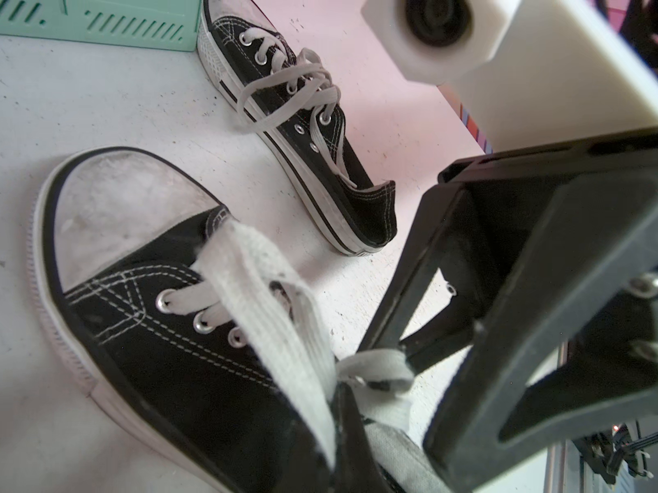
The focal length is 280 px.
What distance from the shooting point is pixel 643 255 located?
0.213 ft

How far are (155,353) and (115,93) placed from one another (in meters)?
0.161

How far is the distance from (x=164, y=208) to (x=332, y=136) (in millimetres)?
141

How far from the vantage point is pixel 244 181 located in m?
0.201

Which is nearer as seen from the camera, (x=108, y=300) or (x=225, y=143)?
(x=108, y=300)

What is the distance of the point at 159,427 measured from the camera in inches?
4.21

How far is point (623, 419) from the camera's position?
0.082 metres

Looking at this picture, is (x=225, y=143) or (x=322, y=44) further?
(x=322, y=44)

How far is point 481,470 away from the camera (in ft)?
0.251

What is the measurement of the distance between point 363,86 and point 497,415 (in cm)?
38.4

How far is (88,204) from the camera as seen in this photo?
4.42 inches

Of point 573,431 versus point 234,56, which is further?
point 234,56

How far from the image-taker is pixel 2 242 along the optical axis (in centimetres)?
11.9

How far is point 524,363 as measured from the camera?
0.069 metres

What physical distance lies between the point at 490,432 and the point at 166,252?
0.425 ft

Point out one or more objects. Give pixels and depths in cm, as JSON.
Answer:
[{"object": "green rack", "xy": [105, 26], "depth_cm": 17.6}]

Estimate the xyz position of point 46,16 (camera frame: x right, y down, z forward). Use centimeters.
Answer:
(-16.3, -12.4, 15.7)

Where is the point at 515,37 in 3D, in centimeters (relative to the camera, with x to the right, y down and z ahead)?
(5.6, -5.9, 8.1)
